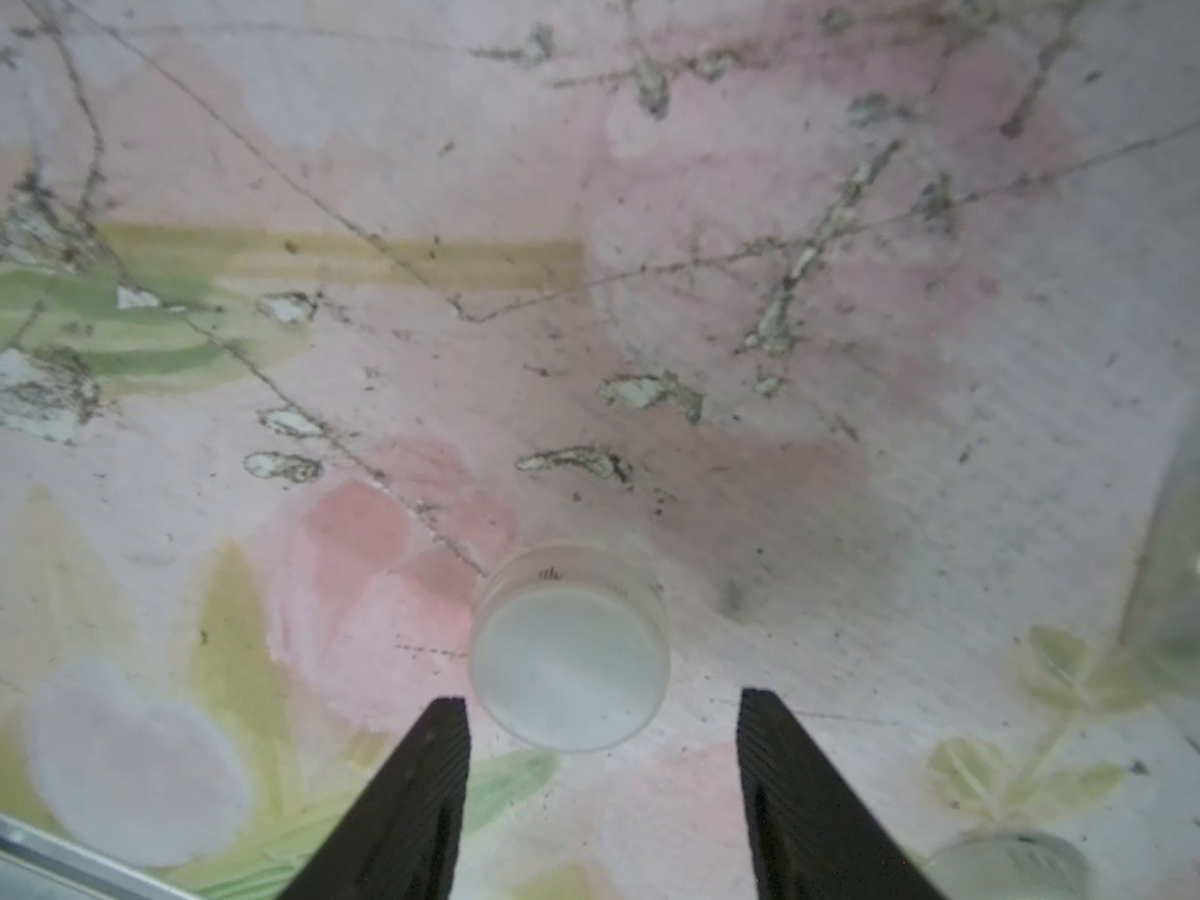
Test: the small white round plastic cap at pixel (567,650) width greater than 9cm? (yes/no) No.
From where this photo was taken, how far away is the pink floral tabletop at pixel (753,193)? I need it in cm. About 8.4cm.
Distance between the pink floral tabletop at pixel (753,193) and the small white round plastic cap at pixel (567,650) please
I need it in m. About 0.081m.
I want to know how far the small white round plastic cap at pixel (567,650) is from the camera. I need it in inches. About 4.0in.
